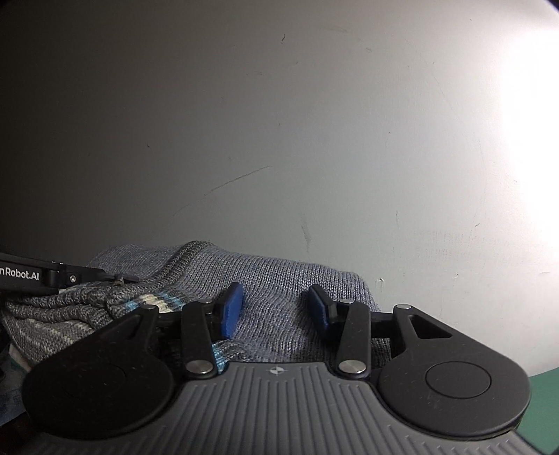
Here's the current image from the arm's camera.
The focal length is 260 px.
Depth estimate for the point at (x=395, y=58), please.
~10.8 in

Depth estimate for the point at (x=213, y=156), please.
~15.2 in

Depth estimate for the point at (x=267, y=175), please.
~14.5 in

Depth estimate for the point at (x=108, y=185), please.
~18.6 in

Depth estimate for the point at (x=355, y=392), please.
~1.9 in

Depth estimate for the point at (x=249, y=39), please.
~12.8 in

